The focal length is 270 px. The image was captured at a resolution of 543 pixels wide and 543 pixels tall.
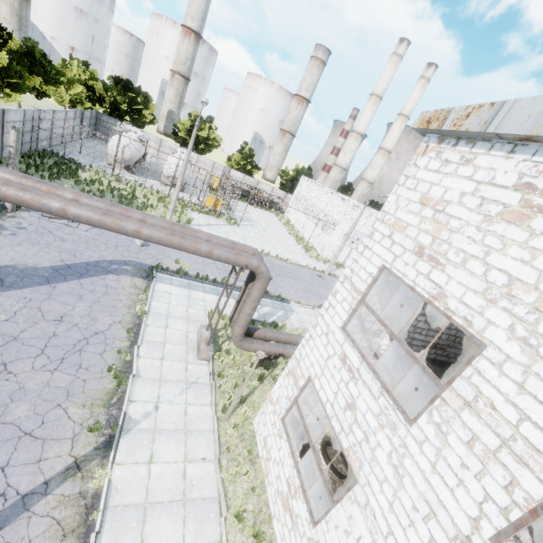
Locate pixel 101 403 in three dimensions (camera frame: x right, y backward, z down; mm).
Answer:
(-5536, -8836, 4294)

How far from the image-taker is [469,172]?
212 inches

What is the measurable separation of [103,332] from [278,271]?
16.3 m

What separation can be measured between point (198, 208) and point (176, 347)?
22.6 meters

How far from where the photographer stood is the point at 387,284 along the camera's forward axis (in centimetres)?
835

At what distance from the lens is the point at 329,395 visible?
726 centimetres

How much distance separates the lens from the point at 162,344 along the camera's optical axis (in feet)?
39.4

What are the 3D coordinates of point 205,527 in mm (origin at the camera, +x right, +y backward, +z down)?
(-1756, -7250, 6831)

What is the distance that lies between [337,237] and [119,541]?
33.2 metres

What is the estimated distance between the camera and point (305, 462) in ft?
29.6

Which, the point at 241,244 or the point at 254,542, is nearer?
the point at 254,542

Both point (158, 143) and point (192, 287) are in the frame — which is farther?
point (158, 143)

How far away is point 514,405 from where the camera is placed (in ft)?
12.8

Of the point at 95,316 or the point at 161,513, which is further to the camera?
the point at 95,316

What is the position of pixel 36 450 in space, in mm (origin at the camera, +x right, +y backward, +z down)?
(-6202, -7152, 4705)

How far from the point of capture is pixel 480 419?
13.9 ft

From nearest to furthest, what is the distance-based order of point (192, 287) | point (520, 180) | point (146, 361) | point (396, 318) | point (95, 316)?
point (520, 180) < point (396, 318) < point (146, 361) < point (95, 316) < point (192, 287)

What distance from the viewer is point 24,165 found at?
72.7 feet

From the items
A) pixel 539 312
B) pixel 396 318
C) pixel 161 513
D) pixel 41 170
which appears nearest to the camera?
pixel 539 312

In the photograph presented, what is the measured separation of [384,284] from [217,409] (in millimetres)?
7681

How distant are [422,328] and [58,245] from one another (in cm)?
1835

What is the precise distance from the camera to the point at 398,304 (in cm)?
892

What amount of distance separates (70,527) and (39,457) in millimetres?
1934
